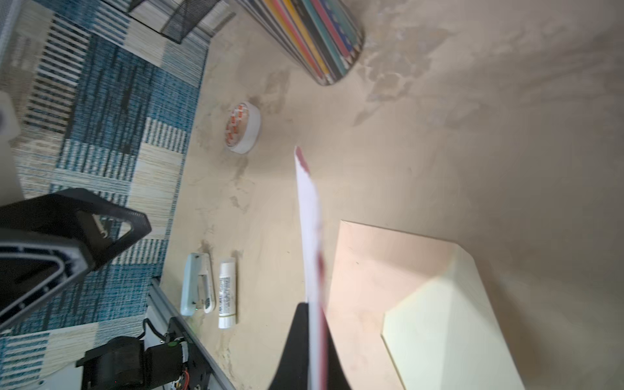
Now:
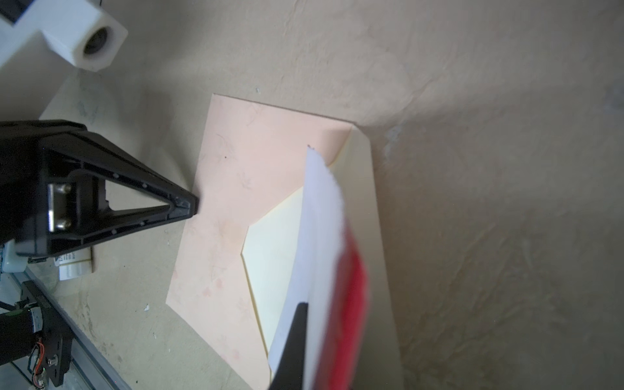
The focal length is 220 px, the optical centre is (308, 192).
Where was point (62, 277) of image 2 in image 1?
[221, 326]
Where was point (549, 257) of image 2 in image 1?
out of view
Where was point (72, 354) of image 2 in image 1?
[209, 386]
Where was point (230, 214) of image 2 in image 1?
[366, 307]
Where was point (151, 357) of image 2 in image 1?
out of view
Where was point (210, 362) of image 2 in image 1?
out of view
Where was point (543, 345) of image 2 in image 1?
out of view
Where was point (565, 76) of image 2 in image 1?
out of view
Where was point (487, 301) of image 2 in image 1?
out of view
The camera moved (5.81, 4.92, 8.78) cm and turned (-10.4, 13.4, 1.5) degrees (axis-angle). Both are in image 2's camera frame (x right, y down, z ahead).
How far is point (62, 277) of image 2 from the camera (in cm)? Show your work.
In image 1: (221, 326)
Lens distortion: small, but non-square pixels can throw off triangulation
Depth by eye ≈ 23.6 cm
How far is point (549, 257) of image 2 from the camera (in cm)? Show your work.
In image 1: out of view, so can't triangulate
Depth by eye ≈ 7.6 cm
